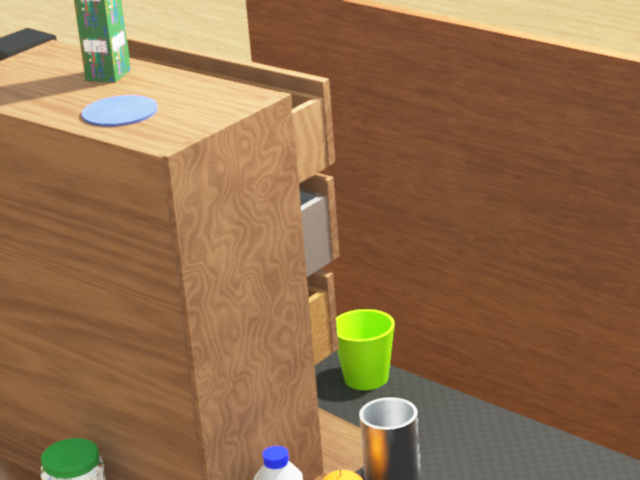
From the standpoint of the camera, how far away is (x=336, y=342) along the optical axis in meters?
2.11

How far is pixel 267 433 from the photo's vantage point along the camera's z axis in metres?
2.00

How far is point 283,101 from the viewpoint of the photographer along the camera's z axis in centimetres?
188.0

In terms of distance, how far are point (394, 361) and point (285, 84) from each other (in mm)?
785

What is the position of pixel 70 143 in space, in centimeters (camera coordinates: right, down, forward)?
(-28.1, -10.9, 184.2)

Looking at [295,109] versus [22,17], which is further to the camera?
[22,17]

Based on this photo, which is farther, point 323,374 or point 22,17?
point 22,17

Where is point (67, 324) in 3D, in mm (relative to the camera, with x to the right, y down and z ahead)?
(-307, 103, 1985)

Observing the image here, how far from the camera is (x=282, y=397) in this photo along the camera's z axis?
2011mm

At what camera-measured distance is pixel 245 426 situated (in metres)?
1.97

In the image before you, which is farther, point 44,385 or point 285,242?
point 44,385

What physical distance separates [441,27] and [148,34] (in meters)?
3.74

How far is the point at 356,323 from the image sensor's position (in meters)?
2.33

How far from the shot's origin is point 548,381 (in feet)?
8.03

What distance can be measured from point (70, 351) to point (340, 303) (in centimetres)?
77.8

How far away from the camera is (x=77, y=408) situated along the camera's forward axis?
80.46 inches

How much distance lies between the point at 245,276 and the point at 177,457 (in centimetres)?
23.7
